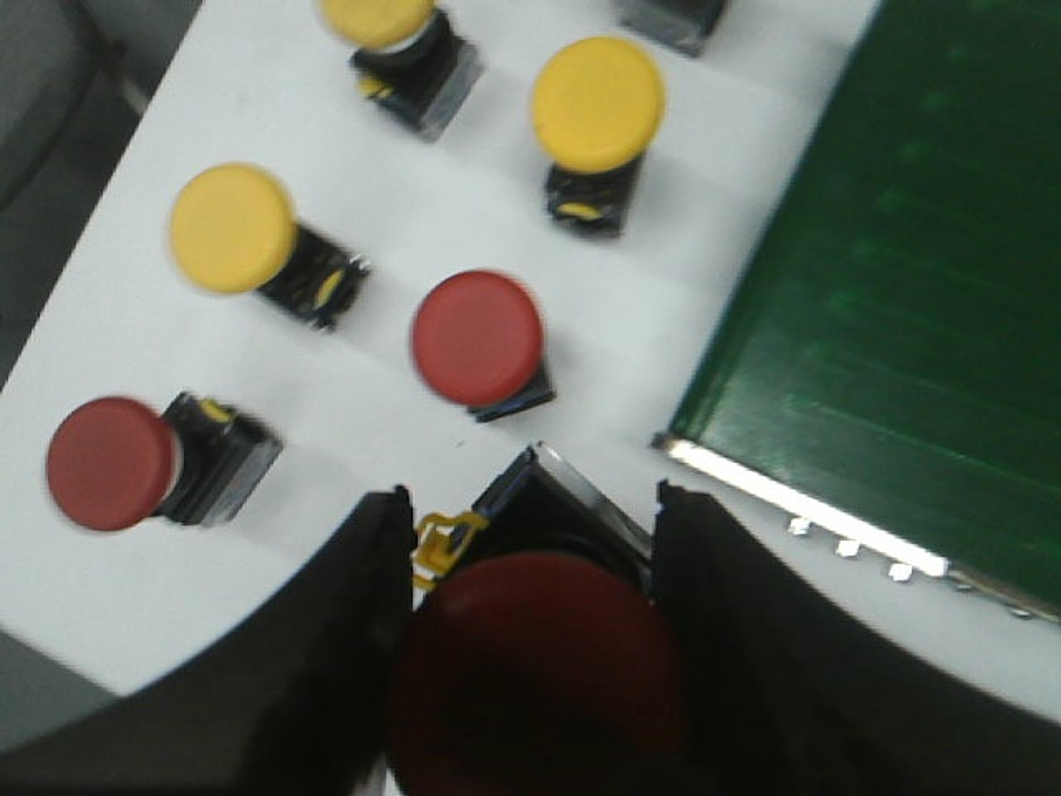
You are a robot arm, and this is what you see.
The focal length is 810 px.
[request] Pulling the red button at [111, 448] to centre it in the picture: is the leading edge its left or right side?
[reply] Right.
[request] To put the red button at [111, 448] dead centre, is aiming the camera a bit more to the right the correct fix?
[reply] No.
